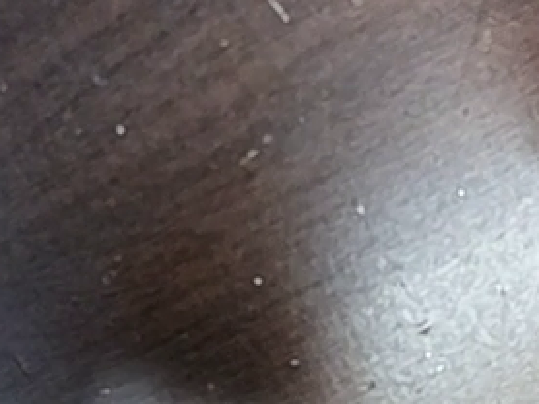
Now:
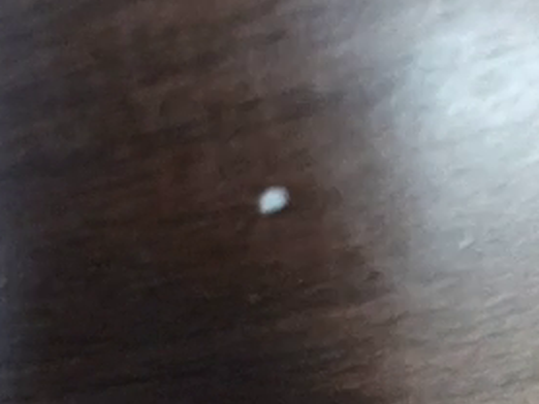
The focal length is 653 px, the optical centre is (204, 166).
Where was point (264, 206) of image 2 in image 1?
out of view
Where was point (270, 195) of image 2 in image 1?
out of view
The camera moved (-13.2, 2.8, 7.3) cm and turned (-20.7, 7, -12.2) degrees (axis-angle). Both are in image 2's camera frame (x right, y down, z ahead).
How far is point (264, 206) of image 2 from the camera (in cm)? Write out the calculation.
Same point in image 1: out of view, so can't triangulate
Depth by eye: about 7.0 cm
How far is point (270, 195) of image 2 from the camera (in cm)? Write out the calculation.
Same point in image 1: out of view, so can't triangulate
Depth by eye: about 7.0 cm
